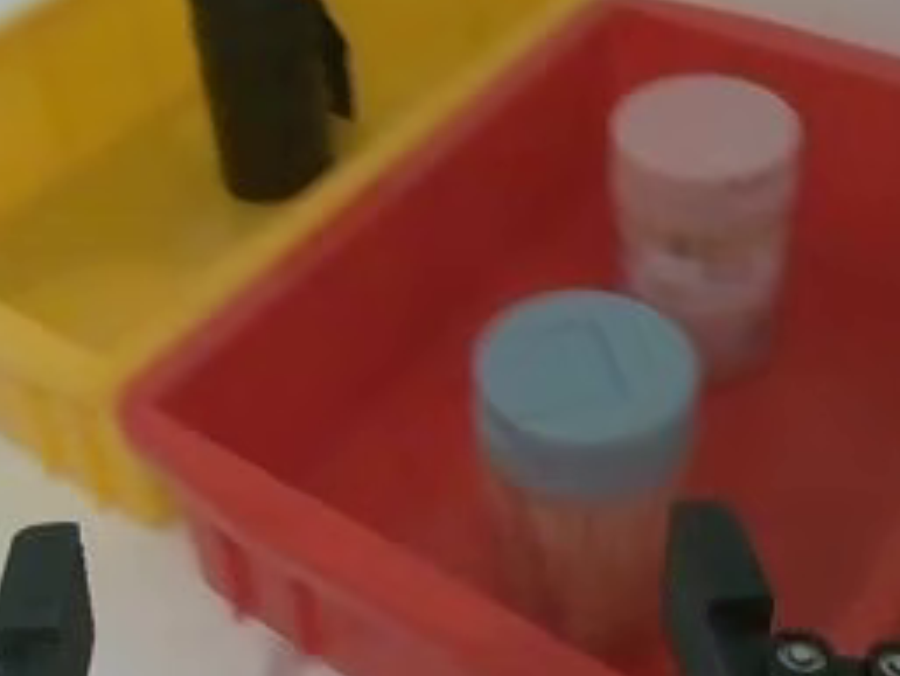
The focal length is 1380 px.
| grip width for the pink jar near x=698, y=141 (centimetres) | 4.5 |
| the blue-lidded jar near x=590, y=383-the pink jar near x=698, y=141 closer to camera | blue-lidded jar |
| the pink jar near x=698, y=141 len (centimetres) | 8.4 |
